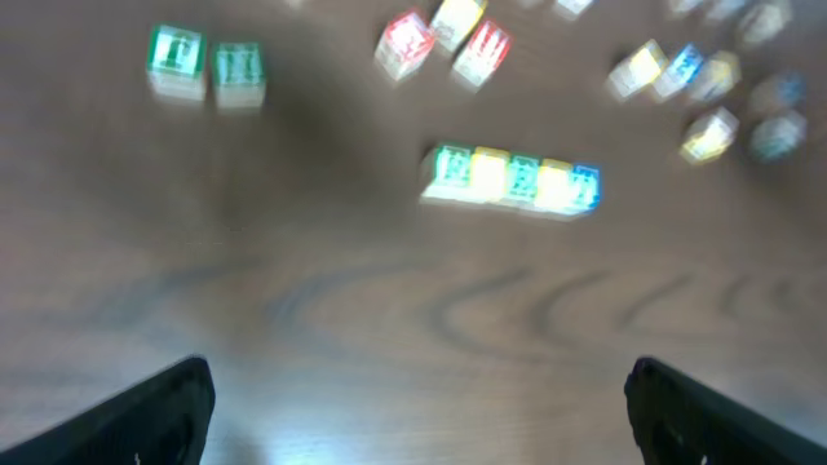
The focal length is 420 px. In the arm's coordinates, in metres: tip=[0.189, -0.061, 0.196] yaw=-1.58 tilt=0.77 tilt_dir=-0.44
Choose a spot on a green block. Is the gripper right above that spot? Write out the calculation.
Green block: at (176, 56)
Going straight down, the gripper lands at: (298, 345)
Offset right in the image ≈ -0.091 m
Offset up in the image ≈ 0.172 m
Image right, in the arm's axes = (cos(yaw), sin(yaw)) = (cos(-1.58), sin(-1.58)) = (-0.009, -1.000)
Image up, in the arm's axes = (-sin(yaw), cos(yaw)) = (1.000, -0.009)
Move = offset right * image right + offset up * image up = -0.091 * (-0.009, -1.000) + 0.172 * (1.000, -0.009) = (0.173, 0.089) m
Goal = tip + move = (0.189, -0.061) + (0.173, 0.089) = (0.362, 0.028) m
Length of the move = sqrt(0.173^2 + 0.089^2) = 0.195 m
Lined up (within 0.02 m)? 0.195 >= 0.02, so no
